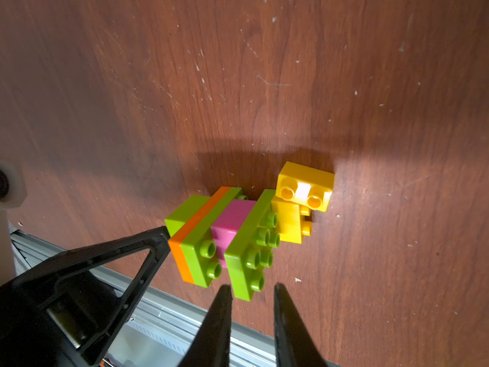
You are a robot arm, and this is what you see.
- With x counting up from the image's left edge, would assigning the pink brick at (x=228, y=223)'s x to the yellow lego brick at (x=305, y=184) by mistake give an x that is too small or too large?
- too small
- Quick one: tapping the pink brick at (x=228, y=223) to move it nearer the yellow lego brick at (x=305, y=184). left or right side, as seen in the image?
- left
